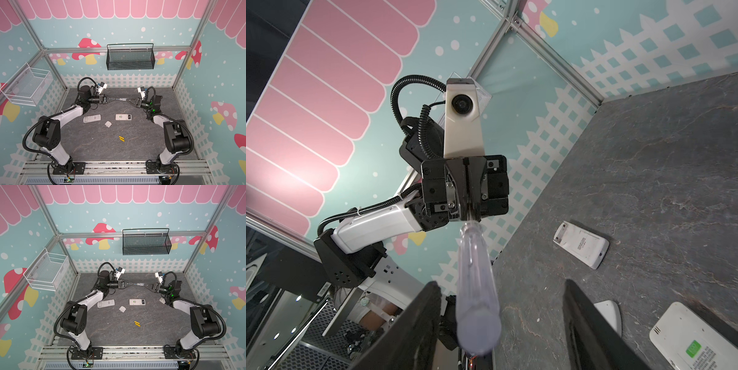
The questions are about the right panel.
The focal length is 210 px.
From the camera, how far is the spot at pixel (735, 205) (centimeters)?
24.0 cm.

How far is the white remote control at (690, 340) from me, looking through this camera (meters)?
0.212 m.

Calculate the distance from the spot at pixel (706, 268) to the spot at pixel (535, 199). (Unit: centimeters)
59.9 cm.

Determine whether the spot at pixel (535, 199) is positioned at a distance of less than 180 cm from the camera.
Yes.

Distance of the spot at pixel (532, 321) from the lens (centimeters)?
44.8 cm.

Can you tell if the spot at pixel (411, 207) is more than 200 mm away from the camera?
Yes.

